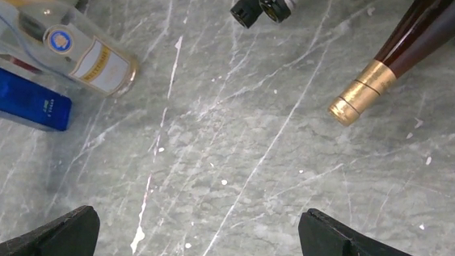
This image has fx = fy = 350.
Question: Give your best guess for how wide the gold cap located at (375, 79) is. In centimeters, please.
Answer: about 2.7 cm

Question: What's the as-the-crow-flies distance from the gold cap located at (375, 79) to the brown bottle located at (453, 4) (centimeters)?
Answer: about 8.2 cm

